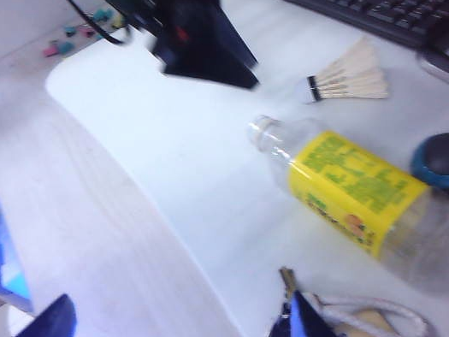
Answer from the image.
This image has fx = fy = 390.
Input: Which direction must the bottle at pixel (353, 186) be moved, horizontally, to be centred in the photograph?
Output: Left
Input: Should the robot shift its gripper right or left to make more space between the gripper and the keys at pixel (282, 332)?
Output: Left
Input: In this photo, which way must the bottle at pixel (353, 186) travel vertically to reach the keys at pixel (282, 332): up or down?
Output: Down
